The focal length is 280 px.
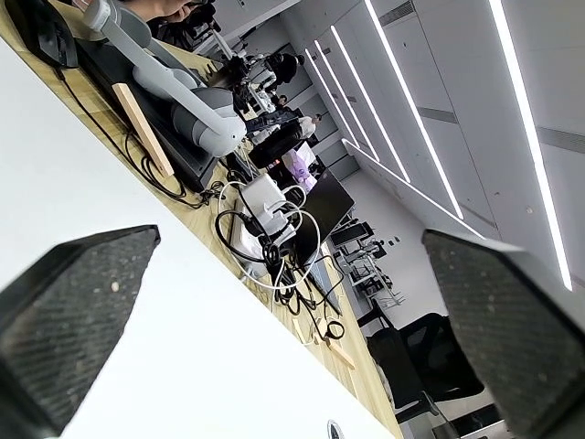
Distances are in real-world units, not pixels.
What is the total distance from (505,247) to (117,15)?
598 millimetres

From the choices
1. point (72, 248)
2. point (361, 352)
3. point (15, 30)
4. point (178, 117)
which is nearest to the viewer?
point (72, 248)

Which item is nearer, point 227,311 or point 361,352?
point 227,311

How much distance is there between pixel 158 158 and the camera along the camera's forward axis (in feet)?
1.366

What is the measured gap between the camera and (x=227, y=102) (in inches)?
20.42

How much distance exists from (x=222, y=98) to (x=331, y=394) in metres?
0.568

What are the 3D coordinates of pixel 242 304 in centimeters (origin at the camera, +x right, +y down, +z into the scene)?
(-7.1, 11.5, 40.9)

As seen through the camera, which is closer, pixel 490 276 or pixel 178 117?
pixel 490 276

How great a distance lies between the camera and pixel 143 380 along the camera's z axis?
0.218 metres

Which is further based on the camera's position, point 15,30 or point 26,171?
point 15,30

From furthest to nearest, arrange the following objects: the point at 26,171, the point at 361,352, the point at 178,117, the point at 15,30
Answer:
the point at 361,352, the point at 178,117, the point at 15,30, the point at 26,171

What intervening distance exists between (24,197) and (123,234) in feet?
0.732

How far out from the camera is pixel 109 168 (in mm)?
327

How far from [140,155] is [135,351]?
29.2 centimetres

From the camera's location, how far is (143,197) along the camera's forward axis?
0.349 m

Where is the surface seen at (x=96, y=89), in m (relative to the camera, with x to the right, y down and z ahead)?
(-0.280, -0.198, 0.400)

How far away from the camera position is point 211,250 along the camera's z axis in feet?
1.422

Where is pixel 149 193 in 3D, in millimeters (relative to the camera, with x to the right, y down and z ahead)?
(-185, -43, 364)

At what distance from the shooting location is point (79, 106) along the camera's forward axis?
35.4 cm

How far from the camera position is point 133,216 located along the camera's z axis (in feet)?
1.036

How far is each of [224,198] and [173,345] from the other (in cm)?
36.5

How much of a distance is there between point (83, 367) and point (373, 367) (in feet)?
3.218

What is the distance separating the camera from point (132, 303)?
75 millimetres
